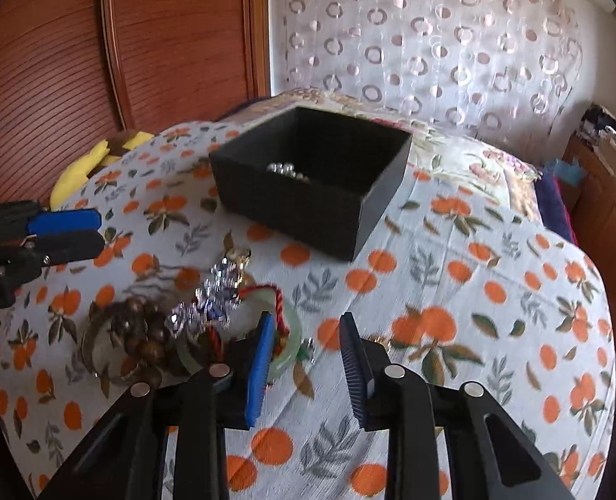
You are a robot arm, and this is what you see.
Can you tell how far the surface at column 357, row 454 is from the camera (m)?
0.102 m.
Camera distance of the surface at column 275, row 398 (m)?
0.124 m.
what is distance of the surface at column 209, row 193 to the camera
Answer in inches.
9.6 in.
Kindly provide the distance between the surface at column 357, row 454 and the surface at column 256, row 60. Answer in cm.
148.7 cm.
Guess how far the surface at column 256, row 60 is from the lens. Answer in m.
1.090 m.
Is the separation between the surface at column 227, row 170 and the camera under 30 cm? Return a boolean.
True
